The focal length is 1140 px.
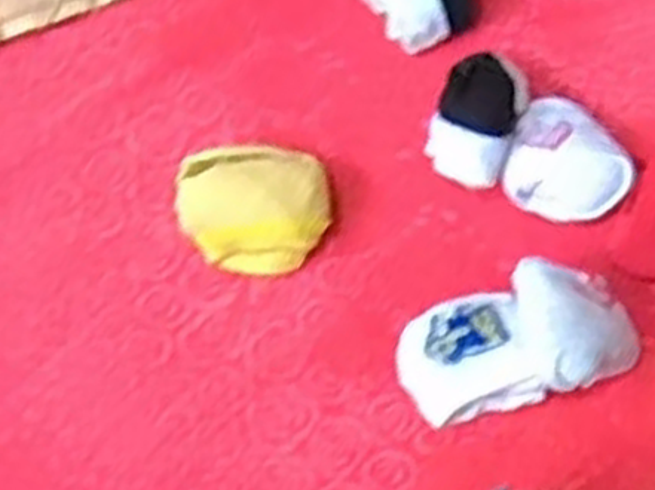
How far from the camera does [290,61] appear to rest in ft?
2.212

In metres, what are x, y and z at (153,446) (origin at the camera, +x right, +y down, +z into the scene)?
(-0.091, 0.107, 0.614)

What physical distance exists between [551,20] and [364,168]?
0.142 meters

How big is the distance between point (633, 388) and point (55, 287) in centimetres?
31.8

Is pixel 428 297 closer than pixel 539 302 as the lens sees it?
No

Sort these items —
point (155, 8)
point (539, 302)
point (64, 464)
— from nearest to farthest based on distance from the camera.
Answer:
point (539, 302) → point (64, 464) → point (155, 8)

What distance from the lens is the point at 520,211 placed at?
0.623 meters

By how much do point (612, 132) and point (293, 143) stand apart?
0.599 feet

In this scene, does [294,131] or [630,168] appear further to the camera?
[294,131]

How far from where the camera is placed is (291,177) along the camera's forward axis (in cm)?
61.8

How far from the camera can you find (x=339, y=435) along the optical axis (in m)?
0.604

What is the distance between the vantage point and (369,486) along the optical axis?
59.4 centimetres

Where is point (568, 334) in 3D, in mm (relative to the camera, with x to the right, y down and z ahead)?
(117, 44, 547)

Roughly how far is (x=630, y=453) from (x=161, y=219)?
0.287m

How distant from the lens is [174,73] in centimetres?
68.0

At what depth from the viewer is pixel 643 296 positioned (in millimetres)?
605

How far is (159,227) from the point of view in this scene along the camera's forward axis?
2.135 feet

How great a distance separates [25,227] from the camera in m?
0.662

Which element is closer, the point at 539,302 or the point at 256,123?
the point at 539,302

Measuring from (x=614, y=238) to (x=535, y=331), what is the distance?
8.8cm

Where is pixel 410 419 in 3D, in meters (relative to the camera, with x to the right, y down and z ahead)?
(0.044, 0.092, 0.602)

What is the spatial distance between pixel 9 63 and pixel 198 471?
0.880 feet

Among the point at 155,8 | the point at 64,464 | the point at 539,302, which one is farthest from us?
the point at 155,8
